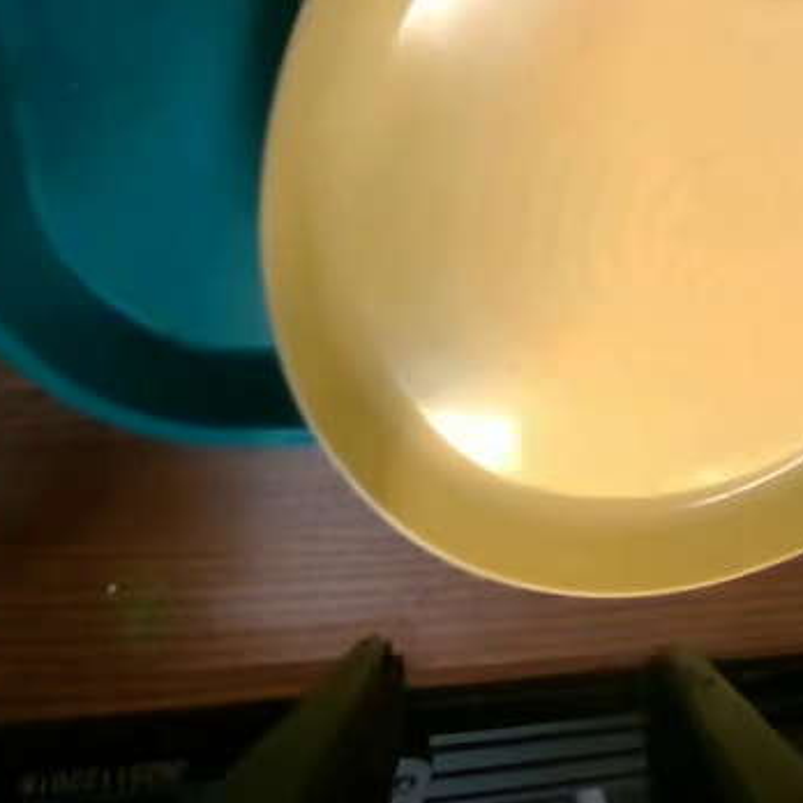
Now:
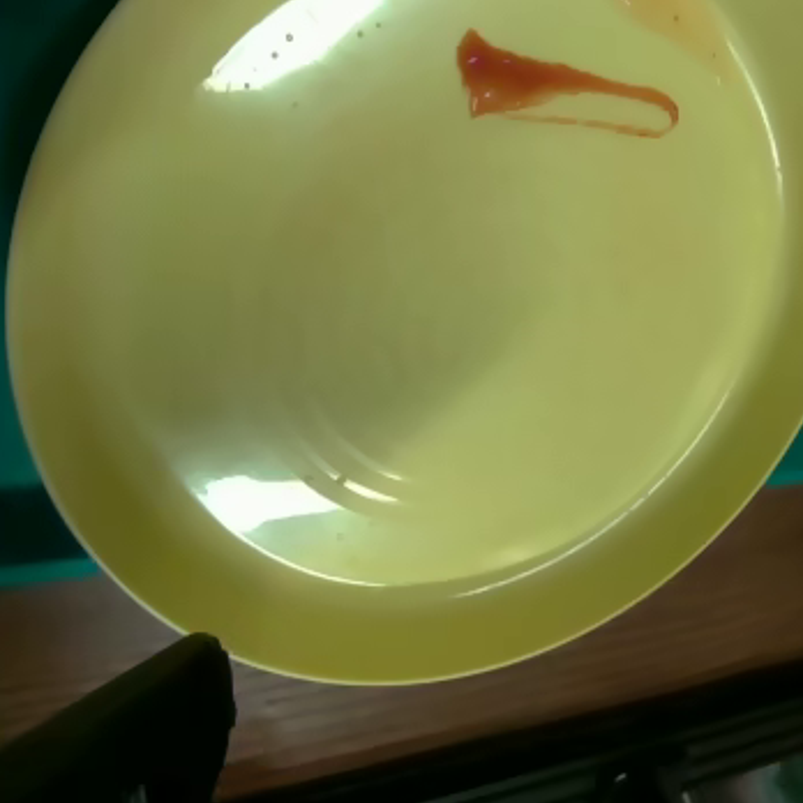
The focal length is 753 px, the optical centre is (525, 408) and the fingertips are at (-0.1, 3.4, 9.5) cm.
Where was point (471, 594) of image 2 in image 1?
[649, 515]
